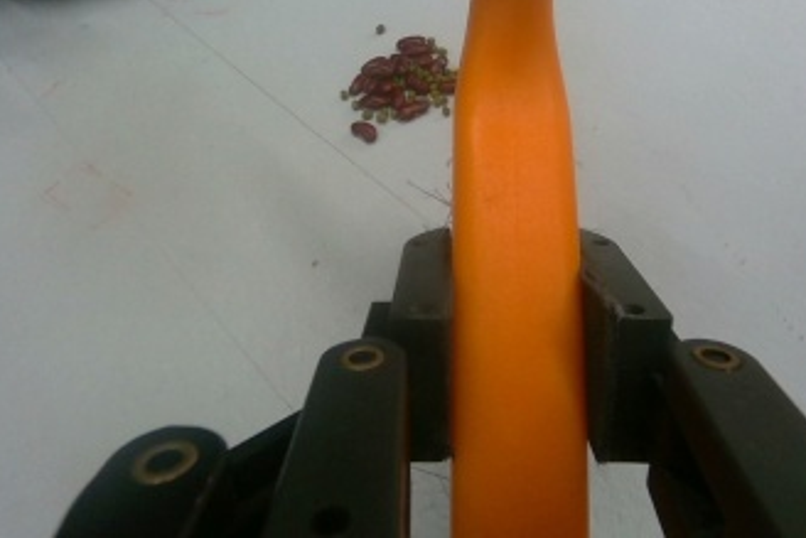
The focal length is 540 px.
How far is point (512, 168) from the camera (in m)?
0.093
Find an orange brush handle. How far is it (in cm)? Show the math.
Location: (519, 406)
Edge pixels: (455, 243), (576, 243)
Apparent span = 576 - 455 = 121 px
Physical span ≈ 2.0 cm
Depth = focal length * physical span / apparent span = 540 * 2.0 / 121 = 8.9 cm
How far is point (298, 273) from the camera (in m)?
0.231
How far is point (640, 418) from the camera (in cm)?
7.6
